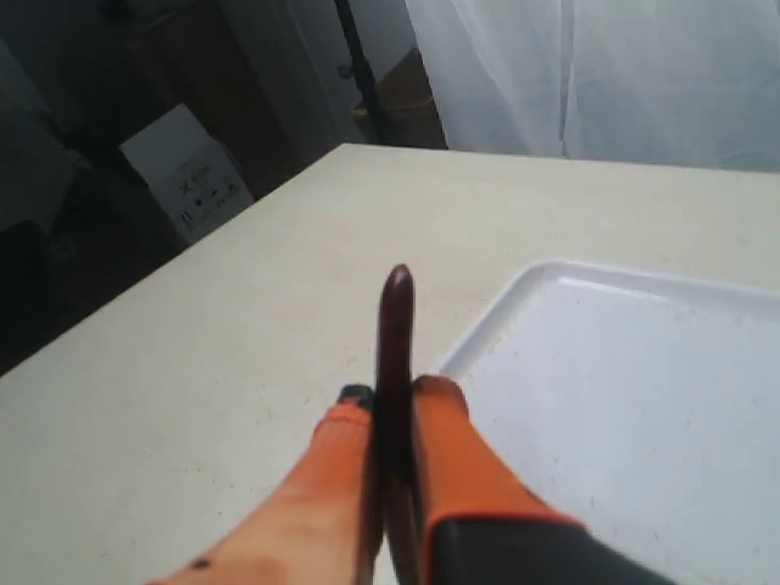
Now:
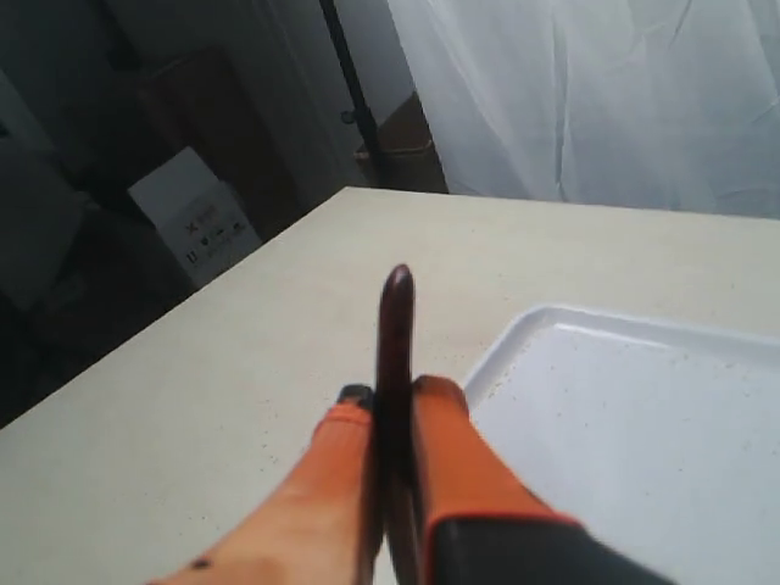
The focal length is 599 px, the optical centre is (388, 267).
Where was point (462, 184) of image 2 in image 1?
[462, 140]
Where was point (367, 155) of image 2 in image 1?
[365, 111]
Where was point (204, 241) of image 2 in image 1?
[198, 202]
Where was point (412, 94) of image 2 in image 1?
[413, 49]
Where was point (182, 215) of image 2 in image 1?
[175, 173]
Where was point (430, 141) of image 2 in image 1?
[431, 98]
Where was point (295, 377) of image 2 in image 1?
[293, 332]
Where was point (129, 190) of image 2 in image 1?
[121, 147]
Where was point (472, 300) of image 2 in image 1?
[472, 256]
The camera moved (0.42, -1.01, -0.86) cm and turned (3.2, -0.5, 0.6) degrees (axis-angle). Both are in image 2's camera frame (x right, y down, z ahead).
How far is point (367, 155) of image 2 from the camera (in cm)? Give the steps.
Same point in image 1: (365, 111)
Lens distortion: small
With the camera's turn undone = (365, 111) rotated by (-3.2, 0.5, -0.6) degrees = (369, 147)
Disparity in y = 147 - 155 = -8 px, too small to triangulate
Estimated depth ≈ 95.1 cm
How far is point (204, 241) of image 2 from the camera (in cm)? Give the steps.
Same point in image 1: (198, 202)
Lens distortion: small
With the camera's turn undone = (198, 202) rotated by (-3.2, 0.5, -0.6) degrees = (204, 238)
Disparity in y = 238 - 241 = -3 px, too small to triangulate
Estimated depth ≈ 145.6 cm
